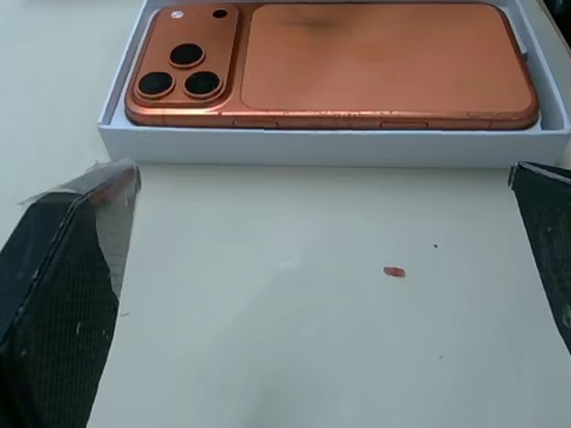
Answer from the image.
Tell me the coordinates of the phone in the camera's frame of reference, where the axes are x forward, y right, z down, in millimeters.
(227, 27, -31)
